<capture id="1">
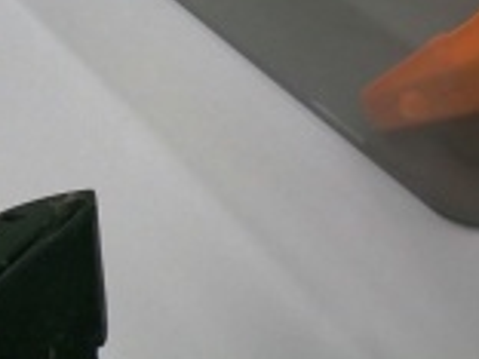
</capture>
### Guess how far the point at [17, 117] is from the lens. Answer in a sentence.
The point at [17, 117] has a depth from the camera of 22.7 cm.

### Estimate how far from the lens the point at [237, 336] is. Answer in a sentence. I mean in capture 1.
Measured from the camera, the point at [237, 336] is 17.2 cm away.

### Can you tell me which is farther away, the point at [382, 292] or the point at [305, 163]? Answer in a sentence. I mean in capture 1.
Of the point at [382, 292] and the point at [305, 163], the more distant from the viewpoint is the point at [305, 163].

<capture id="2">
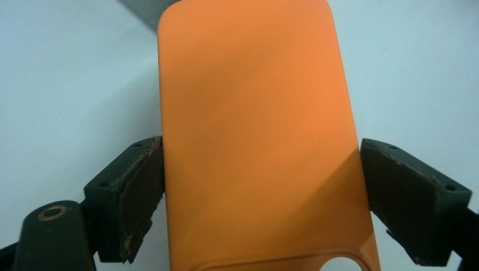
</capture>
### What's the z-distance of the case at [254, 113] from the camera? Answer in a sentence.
Along the camera's viewing axis, the case at [254, 113] is 8.6 cm out.

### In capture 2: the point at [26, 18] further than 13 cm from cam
yes

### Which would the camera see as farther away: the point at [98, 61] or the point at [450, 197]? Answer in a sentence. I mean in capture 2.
Checking the point at [98, 61] against the point at [450, 197], the farther from the camera turns out to be the point at [98, 61].

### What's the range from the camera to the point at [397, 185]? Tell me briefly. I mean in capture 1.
The depth of the point at [397, 185] is 18.8 cm.

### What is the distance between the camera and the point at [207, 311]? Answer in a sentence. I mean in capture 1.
The point at [207, 311] has a depth from the camera of 17.7 cm.

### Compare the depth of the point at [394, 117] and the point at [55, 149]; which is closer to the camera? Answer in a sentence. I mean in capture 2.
Comparing the point at [394, 117] and the point at [55, 149], the smaller distance from the camera belongs to the point at [55, 149].

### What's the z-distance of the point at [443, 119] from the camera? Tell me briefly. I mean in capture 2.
The camera depth at the point at [443, 119] is 17.7 cm.

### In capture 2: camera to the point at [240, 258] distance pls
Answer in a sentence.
The camera is separated from the point at [240, 258] by 7.7 cm.

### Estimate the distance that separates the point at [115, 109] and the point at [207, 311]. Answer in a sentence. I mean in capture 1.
A straight line from the point at [115, 109] to the point at [207, 311] would be 7.8 cm long.

